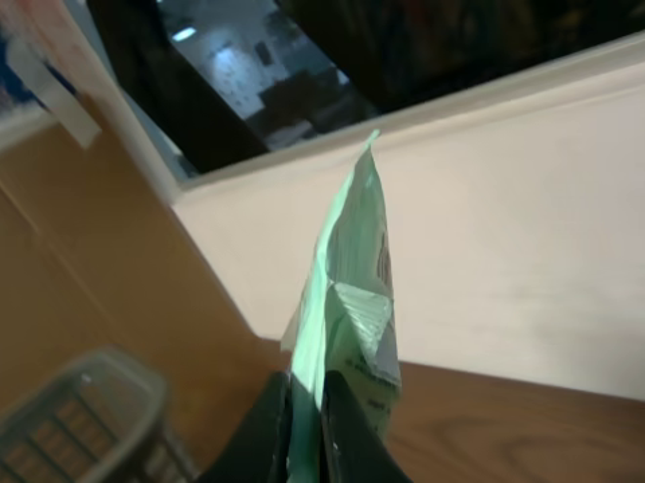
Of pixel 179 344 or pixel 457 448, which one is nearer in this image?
pixel 457 448

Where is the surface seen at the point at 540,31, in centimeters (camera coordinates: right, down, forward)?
(20.7, -20.0, 42.3)

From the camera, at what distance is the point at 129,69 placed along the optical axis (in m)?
0.85

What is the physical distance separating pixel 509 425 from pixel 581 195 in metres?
0.30

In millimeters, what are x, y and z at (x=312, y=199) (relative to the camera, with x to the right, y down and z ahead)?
(-15, -60, 624)

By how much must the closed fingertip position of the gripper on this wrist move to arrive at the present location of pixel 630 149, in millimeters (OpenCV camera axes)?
(255, -108, 268)

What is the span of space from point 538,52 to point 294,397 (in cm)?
46.1

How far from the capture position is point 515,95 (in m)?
0.39

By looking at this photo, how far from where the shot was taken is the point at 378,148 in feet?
1.65

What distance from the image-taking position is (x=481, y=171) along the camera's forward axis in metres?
0.45

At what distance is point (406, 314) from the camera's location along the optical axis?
63.8cm

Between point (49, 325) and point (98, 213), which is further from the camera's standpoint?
point (98, 213)

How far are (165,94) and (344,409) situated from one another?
871mm

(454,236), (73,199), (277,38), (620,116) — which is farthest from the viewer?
(73,199)

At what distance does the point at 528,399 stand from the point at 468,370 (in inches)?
3.56

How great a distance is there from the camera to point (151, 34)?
29.87 inches

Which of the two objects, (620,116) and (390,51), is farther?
(390,51)

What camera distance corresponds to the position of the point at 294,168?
0.61 m

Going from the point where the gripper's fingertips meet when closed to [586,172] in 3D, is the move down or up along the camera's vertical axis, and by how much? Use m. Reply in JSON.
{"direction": "up", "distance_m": 0.094}

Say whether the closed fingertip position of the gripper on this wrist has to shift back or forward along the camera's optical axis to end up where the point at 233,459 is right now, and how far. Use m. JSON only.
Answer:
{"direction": "back", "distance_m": 0.036}

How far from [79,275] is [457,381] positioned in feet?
2.10

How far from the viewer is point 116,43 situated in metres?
0.83

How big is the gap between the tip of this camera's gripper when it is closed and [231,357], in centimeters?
88.6

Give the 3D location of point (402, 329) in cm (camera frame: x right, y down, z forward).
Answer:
(11.9, 13.2, 66.2)

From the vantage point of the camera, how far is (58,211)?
72.5 cm

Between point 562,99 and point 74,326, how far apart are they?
0.76 meters

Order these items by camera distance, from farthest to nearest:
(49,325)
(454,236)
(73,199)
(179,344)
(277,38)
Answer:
1. (179,344)
2. (73,199)
3. (49,325)
4. (277,38)
5. (454,236)
